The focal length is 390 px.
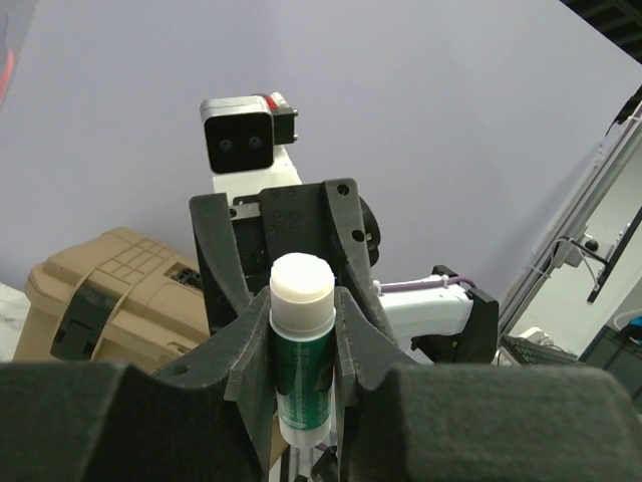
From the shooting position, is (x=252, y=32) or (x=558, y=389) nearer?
(x=558, y=389)

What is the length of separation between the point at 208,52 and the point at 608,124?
76.6cm

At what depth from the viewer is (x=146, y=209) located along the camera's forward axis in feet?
2.492

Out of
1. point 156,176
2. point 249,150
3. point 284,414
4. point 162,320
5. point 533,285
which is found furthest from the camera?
point 533,285

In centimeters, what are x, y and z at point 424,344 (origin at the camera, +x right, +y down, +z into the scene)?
(13.3, 13.1, 51.8)

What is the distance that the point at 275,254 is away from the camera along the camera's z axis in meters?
0.244

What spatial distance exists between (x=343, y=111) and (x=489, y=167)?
0.304 metres

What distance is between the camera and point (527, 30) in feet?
2.276

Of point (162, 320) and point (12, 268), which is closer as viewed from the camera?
point (162, 320)

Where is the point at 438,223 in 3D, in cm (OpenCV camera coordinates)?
(23.0, -4.5, 79.1)

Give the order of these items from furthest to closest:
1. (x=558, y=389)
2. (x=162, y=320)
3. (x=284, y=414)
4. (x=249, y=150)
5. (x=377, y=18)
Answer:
(x=377, y=18)
(x=162, y=320)
(x=249, y=150)
(x=284, y=414)
(x=558, y=389)

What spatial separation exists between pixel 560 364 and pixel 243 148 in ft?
2.717

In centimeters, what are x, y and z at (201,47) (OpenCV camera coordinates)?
(-21.7, -34.8, 68.6)

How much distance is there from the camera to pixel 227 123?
234 mm

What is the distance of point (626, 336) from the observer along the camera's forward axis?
2.793 m

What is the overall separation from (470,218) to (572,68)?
32.5 cm

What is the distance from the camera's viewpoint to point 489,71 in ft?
2.339

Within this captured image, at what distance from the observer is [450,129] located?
74.0cm

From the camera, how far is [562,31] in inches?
27.45

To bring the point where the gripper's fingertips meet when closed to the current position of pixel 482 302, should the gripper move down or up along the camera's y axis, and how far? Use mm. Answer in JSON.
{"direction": "down", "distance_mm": 46}

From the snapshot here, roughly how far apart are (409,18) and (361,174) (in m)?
0.281

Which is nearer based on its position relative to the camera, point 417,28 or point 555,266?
point 417,28

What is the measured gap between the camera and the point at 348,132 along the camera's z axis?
733 mm

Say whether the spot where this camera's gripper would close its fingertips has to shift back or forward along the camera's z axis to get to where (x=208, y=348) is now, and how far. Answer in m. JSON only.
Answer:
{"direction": "back", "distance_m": 0.062}

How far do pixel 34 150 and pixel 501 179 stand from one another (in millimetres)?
893

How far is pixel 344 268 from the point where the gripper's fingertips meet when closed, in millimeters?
71

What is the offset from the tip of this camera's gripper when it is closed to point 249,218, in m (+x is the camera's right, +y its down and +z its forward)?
(-0.041, -0.036, 0.099)
